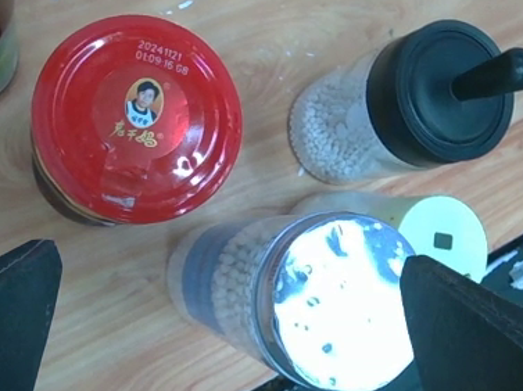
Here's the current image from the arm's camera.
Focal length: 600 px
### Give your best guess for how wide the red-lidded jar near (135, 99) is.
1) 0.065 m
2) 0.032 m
1

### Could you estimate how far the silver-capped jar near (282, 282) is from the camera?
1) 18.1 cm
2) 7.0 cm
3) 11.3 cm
1

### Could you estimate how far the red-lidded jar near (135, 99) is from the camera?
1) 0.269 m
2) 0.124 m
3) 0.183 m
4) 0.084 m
3

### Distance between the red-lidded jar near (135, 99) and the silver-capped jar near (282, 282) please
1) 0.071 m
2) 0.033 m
1

